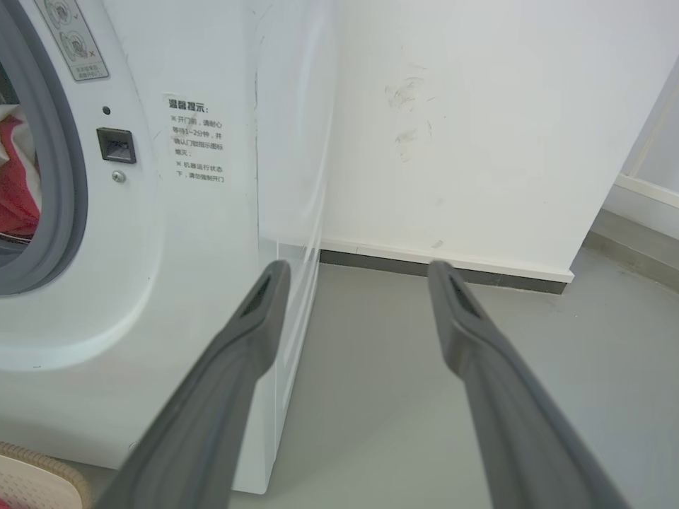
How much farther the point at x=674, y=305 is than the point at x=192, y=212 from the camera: 73.3 cm.
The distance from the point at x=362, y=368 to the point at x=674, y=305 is 99.1 cm.
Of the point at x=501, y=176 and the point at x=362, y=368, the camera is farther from the point at x=501, y=176.
